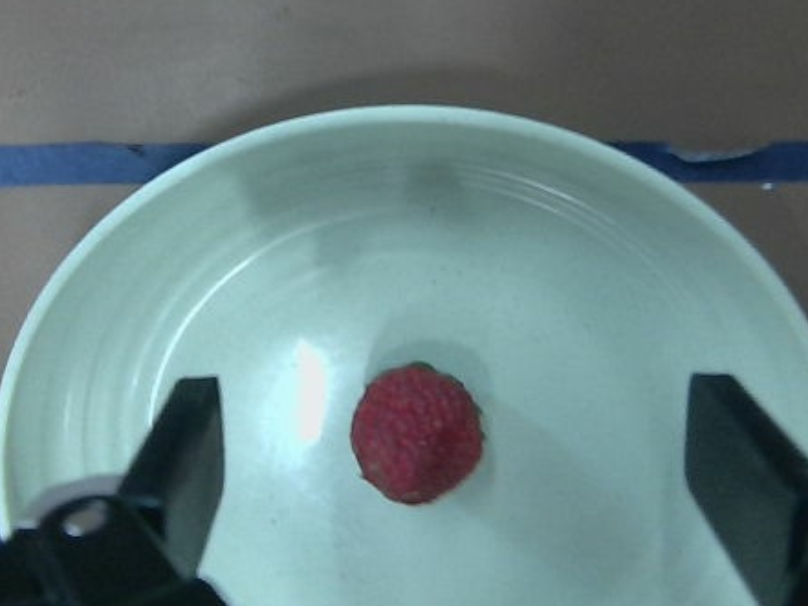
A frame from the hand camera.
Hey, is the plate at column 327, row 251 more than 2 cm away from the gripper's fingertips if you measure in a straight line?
yes
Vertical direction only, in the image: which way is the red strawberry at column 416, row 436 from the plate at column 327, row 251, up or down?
down
